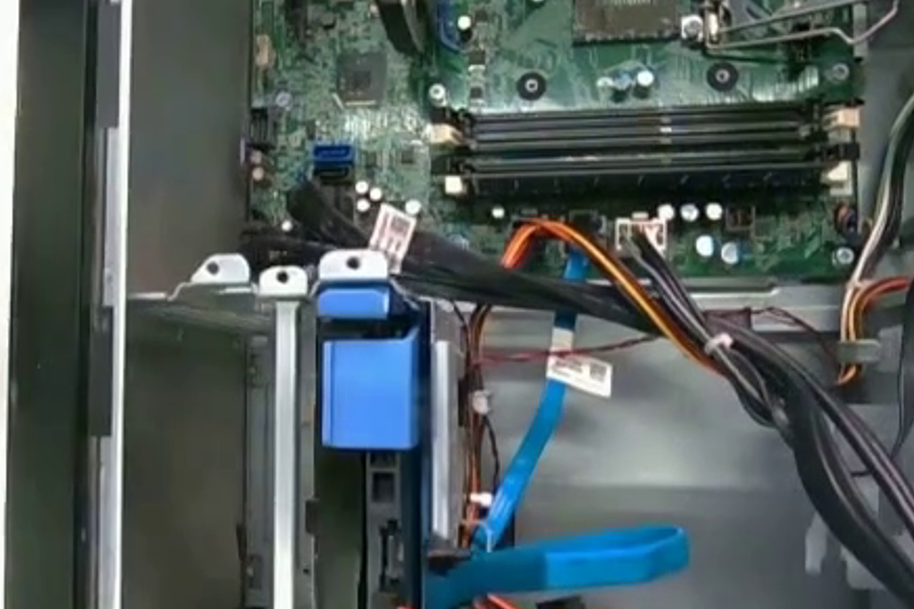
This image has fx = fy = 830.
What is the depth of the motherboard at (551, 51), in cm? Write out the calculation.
Real span ≈ 24.8 cm
Edge pixels: (254, 46), (856, 58)
Span in the image = √((856 − 254)² + (58 − 46)²) = 602 px
Distance = focal length × real span ÷ span in the image = 830 × 24.8 ÷ 602 = 34.2 cm
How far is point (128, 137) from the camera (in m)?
0.21
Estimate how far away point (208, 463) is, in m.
0.32
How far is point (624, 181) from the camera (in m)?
0.32
